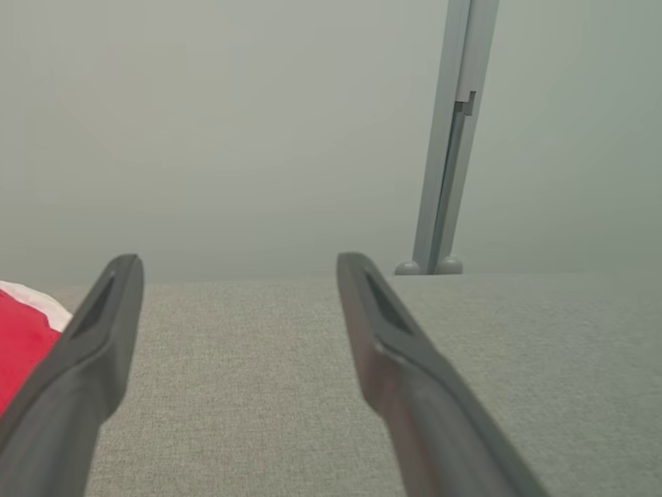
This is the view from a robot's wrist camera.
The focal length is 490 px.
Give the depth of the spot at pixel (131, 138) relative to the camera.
~24.7 inches.
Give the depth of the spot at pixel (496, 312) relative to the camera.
~17.1 inches.
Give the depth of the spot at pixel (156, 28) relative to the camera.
~22.6 inches.
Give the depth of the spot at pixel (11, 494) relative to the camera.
~2.2 inches.
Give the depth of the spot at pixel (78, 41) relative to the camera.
~22.0 inches.
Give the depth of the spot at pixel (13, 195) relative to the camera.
~24.5 inches.
